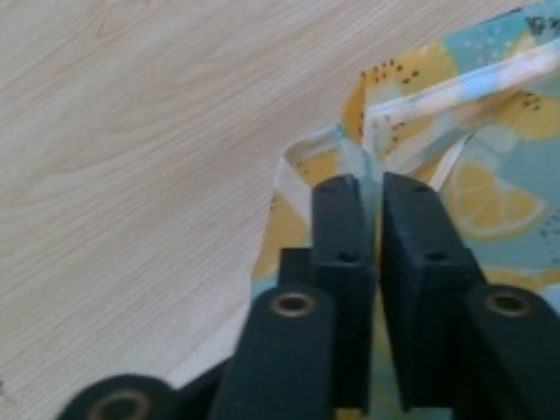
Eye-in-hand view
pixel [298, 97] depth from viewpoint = 0.239 m
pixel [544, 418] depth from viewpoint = 0.049 m
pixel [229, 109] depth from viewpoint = 0.242 m
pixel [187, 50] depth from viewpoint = 0.256 m
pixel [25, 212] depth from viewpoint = 0.239 m
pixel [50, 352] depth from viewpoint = 0.216 m
